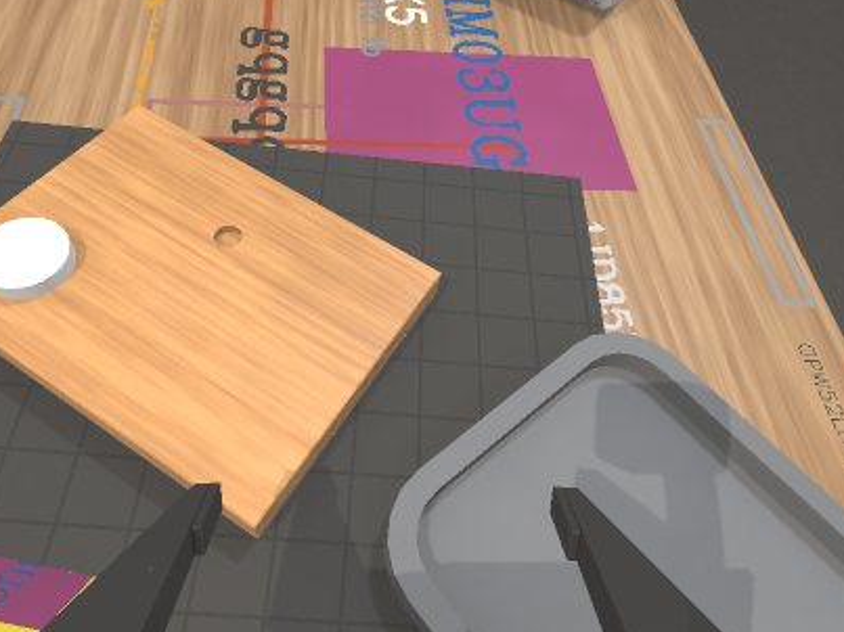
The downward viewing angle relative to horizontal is 58 degrees.
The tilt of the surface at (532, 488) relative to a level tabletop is 0 degrees.
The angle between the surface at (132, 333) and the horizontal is 0 degrees.
